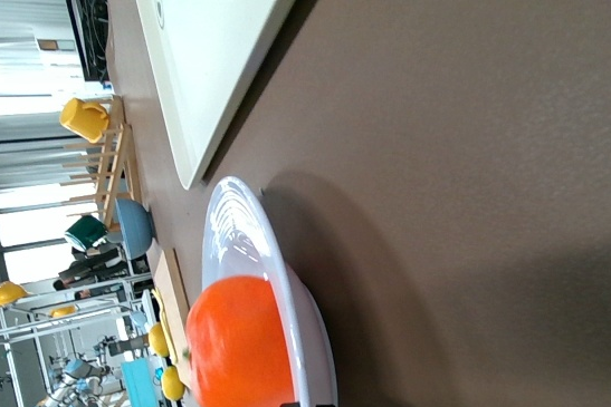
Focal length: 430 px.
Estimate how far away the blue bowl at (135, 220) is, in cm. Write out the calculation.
Actual size ≈ 12.1 cm
Edge pixels: (130, 199), (142, 255)
Size in the image = √((142 − 130)² + (255 − 199)²) = 57 px
Distance from the camera = focal length × actual size / size in the image = 430 × 12.1 / 57 = 91.3 cm
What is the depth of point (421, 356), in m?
0.156
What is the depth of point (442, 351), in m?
0.145
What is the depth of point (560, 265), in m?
0.100
